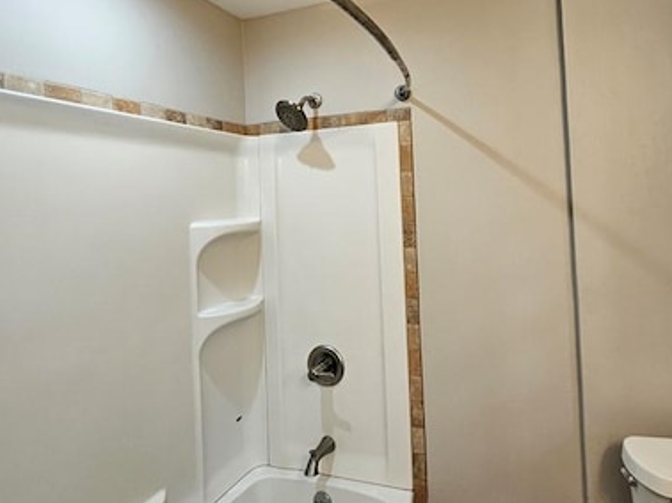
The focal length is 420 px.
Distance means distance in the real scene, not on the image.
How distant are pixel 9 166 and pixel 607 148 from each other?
1612 millimetres

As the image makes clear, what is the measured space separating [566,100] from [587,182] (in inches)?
10.9

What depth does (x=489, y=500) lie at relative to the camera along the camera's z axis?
1.51 metres

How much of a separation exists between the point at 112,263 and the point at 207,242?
0.34 meters

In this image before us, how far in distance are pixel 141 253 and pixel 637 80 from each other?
1620 mm

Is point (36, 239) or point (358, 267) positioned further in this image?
point (358, 267)

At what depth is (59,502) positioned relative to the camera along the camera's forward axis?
4.04 feet

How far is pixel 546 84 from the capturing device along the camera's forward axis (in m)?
1.29

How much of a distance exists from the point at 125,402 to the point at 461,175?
127cm

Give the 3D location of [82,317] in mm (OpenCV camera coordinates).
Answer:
(-649, 158, 1245)

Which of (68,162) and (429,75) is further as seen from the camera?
(429,75)

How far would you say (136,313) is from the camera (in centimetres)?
138

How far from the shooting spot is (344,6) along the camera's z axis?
0.99 metres

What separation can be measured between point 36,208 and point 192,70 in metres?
0.76

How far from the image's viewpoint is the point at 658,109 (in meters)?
1.12

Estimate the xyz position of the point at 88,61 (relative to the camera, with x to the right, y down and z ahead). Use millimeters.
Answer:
(-689, -555, 1257)

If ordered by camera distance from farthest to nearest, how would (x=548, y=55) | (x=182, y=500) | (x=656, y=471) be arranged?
(x=182, y=500) > (x=548, y=55) > (x=656, y=471)

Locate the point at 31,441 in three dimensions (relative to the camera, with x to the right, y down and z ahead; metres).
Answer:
(-0.70, 0.43, 1.16)

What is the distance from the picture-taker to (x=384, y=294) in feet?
5.30

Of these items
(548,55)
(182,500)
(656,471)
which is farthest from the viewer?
(182,500)

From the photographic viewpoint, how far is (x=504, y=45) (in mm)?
1341

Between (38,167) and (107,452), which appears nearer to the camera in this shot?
(38,167)

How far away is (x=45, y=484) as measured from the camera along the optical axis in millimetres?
1198
